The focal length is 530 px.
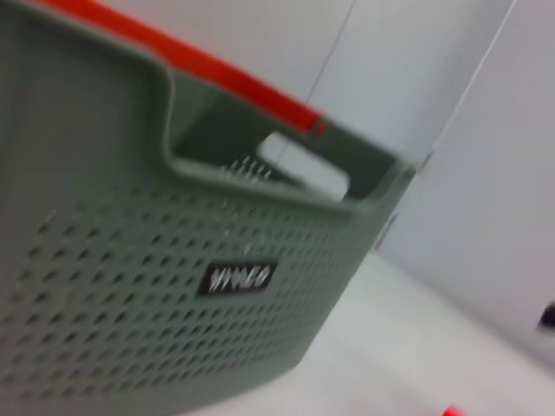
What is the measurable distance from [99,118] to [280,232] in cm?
13.5

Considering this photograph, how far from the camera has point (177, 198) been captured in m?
0.232

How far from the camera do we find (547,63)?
0.865 metres

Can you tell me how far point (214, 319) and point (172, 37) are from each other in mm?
294

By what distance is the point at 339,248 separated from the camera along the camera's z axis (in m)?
0.366

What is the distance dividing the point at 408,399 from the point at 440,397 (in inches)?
2.42

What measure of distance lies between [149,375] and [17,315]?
91 millimetres

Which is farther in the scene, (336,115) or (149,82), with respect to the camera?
(336,115)

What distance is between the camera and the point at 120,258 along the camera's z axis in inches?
9.04

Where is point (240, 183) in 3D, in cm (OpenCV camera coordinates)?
(-1.5, -1.3, 24.4)

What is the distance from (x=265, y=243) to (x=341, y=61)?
1.436ft

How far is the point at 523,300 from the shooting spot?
0.863 m

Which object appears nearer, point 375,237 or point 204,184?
point 204,184

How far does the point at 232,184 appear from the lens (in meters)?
0.240

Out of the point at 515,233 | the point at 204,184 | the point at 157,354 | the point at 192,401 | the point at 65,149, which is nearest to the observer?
the point at 65,149

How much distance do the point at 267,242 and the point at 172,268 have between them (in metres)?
0.062

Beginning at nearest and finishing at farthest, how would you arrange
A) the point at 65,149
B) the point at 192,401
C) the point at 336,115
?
the point at 65,149 → the point at 192,401 → the point at 336,115

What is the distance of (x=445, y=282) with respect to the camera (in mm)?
934

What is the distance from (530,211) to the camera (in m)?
0.865

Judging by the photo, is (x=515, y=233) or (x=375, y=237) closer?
(x=375, y=237)

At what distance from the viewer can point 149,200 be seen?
223 millimetres

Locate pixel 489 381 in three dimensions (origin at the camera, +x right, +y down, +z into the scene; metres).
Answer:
(0.268, 0.211, 0.658)

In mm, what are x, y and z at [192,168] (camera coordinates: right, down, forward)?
(-33, -18, 223)
